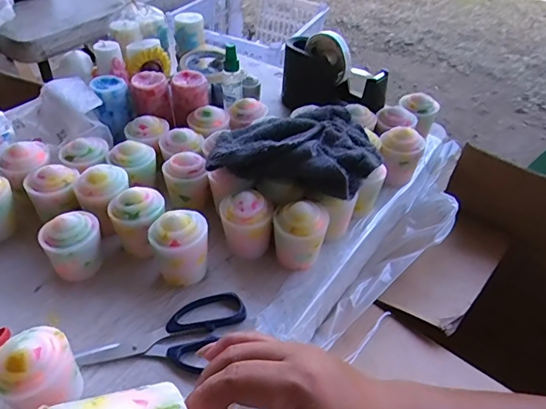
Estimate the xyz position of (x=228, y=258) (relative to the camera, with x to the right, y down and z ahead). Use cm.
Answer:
(-4.9, 6.0, 50.2)

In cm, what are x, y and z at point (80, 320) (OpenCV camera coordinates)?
(-18.5, 11.2, 43.3)

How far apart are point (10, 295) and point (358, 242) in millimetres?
379

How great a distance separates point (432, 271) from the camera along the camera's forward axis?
645 millimetres

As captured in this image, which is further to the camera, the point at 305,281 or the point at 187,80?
the point at 187,80

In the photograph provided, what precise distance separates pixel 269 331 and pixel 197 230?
120 millimetres

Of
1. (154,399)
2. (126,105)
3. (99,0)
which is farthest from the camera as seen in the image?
(99,0)

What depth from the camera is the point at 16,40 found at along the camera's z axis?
938 millimetres

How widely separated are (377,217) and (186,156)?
0.245 metres

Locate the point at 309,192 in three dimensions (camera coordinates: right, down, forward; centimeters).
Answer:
(3.9, -1.3, 49.0)

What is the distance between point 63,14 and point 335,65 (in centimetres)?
72.2

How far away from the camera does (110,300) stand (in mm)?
455

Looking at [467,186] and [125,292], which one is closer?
[125,292]

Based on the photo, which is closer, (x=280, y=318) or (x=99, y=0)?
(x=280, y=318)

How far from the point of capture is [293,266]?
19.39 inches

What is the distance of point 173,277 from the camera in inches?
18.16

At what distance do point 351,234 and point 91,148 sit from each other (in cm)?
33.2

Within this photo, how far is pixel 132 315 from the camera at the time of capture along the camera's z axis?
0.438 meters

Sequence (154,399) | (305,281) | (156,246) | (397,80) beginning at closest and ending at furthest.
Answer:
1. (154,399)
2. (156,246)
3. (305,281)
4. (397,80)

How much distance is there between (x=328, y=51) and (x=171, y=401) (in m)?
0.576

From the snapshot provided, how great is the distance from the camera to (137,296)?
1.502 feet

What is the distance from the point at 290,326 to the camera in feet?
1.454

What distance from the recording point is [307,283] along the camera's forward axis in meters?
0.482
